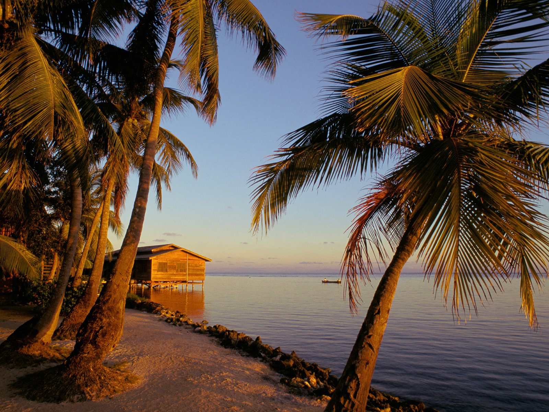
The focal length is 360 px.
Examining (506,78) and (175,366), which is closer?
(506,78)

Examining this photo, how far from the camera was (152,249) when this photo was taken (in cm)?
3825

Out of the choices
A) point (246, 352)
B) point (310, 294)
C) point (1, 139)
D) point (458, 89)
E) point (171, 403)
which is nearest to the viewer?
point (458, 89)

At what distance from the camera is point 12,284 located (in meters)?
18.3

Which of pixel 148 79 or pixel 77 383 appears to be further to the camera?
pixel 148 79

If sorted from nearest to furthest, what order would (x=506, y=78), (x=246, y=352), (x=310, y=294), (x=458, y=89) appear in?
(x=458, y=89)
(x=506, y=78)
(x=246, y=352)
(x=310, y=294)

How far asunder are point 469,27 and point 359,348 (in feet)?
13.4

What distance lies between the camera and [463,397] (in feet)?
30.5

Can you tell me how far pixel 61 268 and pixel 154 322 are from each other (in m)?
6.40

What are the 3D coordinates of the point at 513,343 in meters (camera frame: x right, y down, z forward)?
(10.26, 5.89, 15.45)

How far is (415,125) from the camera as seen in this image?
3.41 meters

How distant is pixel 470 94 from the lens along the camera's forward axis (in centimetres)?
351

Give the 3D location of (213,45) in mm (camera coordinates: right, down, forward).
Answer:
(-1502, -3969, 8922)

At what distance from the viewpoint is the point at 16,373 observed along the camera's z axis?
21.3 feet

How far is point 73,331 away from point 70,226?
10.3ft

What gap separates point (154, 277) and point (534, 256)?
35.7 m

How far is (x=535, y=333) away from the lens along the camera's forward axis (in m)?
17.3

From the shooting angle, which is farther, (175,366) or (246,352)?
(246,352)

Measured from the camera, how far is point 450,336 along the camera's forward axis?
16.9m

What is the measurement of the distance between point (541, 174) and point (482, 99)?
158cm

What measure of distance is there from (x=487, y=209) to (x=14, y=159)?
842cm

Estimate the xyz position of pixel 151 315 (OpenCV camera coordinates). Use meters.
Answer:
(-5.75, 5.10, 16.83)

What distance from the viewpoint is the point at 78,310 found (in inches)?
400
